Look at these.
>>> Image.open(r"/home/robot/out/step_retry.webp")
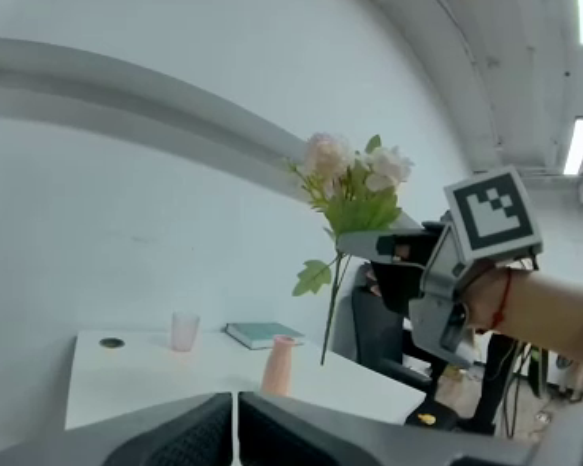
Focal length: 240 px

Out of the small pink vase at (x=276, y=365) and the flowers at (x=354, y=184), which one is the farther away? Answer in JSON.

{"estimate": "small pink vase"}

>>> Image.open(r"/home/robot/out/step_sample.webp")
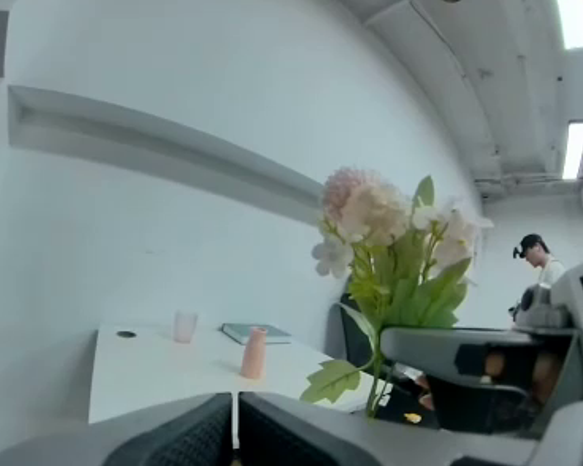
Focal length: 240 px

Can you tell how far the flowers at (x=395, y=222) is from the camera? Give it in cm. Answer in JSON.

{"estimate_cm": 15.9}

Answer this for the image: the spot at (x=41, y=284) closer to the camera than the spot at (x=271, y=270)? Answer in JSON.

{"estimate": true}

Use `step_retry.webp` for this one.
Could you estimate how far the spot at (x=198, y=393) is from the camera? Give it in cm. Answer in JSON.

{"estimate_cm": 35.1}

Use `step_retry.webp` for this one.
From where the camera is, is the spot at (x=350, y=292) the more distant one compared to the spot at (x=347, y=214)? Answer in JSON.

{"estimate": true}

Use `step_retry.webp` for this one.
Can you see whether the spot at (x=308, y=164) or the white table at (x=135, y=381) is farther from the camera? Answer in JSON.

{"estimate": "white table at (x=135, y=381)"}

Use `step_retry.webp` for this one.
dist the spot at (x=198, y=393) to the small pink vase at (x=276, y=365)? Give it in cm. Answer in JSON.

{"estimate_cm": 15.9}

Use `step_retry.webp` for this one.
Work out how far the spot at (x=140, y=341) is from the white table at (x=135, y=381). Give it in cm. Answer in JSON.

{"estimate_cm": 20.2}

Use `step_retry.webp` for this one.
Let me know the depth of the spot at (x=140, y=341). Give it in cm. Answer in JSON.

{"estimate_cm": 48.9}

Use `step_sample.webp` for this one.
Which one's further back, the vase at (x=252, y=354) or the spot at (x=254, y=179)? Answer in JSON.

{"estimate": "spot at (x=254, y=179)"}

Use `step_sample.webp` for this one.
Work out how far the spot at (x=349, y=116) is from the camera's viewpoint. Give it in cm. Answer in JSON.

{"estimate_cm": 128.5}

